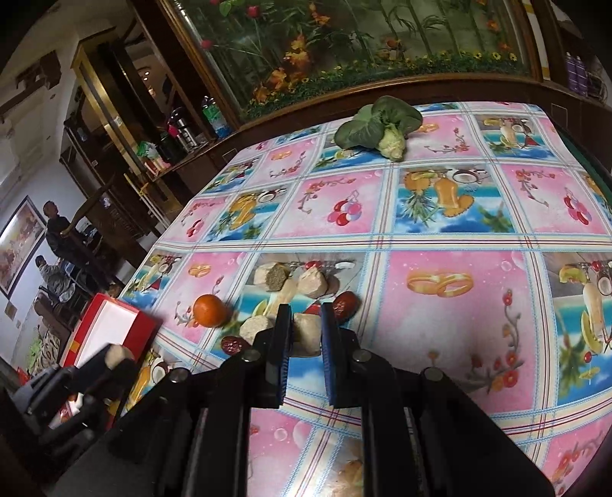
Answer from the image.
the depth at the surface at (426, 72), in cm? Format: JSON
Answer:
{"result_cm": 75.3}
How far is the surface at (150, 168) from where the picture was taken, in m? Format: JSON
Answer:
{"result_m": 1.672}
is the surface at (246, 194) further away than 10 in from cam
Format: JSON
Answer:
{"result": true}
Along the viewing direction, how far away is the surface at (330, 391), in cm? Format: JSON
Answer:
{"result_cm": 6.8}
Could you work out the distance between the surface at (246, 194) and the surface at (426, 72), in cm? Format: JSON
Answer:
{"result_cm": 106.5}
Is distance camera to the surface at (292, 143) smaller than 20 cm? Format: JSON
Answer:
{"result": false}
